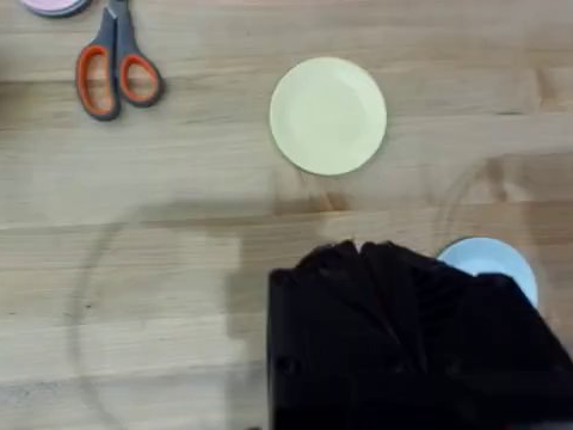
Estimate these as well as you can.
Pixel (159, 17) sits 41.8 centimetres from the camera.
The real-world distance between pixel (368, 105) and pixel (20, 342) is approximately 39.6 centimetres.
The camera's distance to pixel (129, 227) comes out to 40.0 centimetres.
Along the camera's viewing axis, pixel (20, 342) is 37.9 centimetres out.
The camera sees pixel (368, 105) at a depth of 43.8 centimetres.
